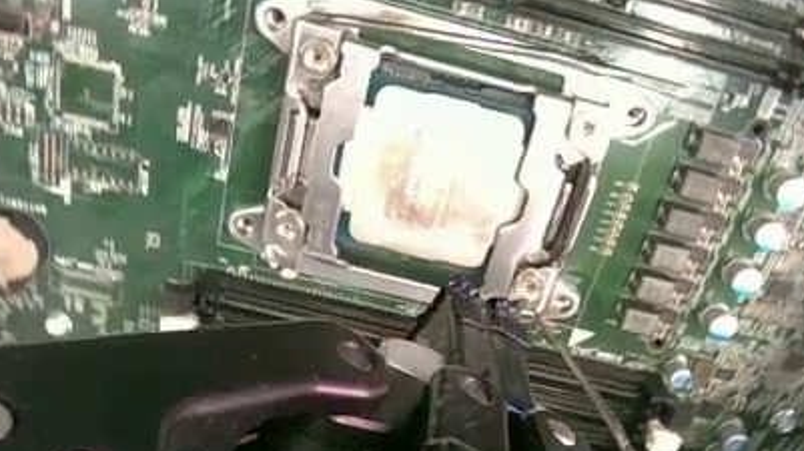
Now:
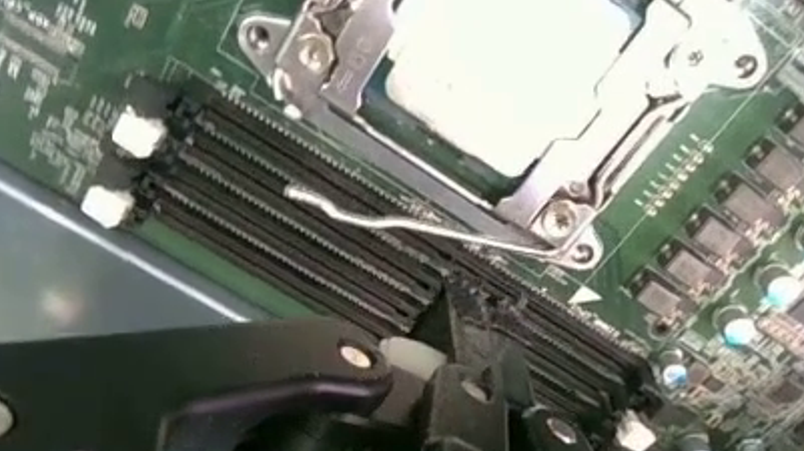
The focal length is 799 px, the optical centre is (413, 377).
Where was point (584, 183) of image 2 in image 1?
[539, 250]
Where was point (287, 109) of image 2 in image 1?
[283, 272]
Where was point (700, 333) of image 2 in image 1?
[695, 336]
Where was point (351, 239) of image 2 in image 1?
hidden
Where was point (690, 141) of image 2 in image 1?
[616, 187]
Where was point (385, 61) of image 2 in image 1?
[344, 213]
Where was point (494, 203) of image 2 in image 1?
hidden
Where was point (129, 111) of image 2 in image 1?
[166, 315]
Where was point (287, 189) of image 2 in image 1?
hidden
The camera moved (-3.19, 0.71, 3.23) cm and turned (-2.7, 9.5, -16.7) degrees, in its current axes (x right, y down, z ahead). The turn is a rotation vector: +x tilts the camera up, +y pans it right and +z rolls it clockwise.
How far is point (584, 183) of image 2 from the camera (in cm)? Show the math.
In image 1: (539, 250)
Lens distortion: small
Corrected for the turn = (539, 250) rotated by (2.7, -9.5, 16.7) degrees = (444, 236)
Disparity in x = 444 - 584 = -140 px
Pixels from centre = 444 - 413 = 31 px
Depth = (focal length × move right - pixels from centre × move ahead) / disparity = (799 × (-3.19) - 31 × 3.23) / (-140) = (-2548.81 - 100.13) / (-140) = -2648.94 / (-140) = 18.9 cm
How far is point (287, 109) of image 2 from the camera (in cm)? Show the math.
In image 1: (283, 272)
Lens distortion: small
Corrected for the turn = (283, 272) rotated by (2.7, -9.5, 16.7) degrees = (186, 175)
Disparity in x = 186 - 287 = -101 px
Pixels from centre = 186 - 413 = -227 px
Depth = (focal length × move right - pixels from centre × move ahead) / disparity = (799 × (-3.19) - (-227) × 3.23) / (-101) = (-2548.81 - (-733.21)) / (-101) = -1815.6 / (-101) = 18.0 cm
